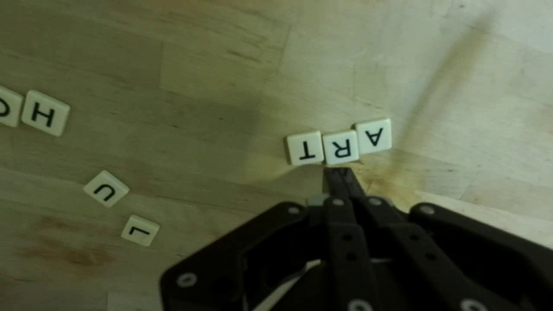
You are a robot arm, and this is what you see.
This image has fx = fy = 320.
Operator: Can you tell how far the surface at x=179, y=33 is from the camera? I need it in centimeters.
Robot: Somewhere near 15 cm.
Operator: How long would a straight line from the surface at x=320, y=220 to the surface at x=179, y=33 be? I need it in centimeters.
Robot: I'd say 11 cm.
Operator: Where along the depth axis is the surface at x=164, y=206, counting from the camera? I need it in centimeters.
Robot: Close to 20 cm.
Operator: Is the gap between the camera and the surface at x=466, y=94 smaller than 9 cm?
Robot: Nope.
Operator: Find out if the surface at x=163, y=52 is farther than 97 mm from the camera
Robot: Yep.
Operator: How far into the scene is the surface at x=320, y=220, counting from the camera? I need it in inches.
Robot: 5 in or so.
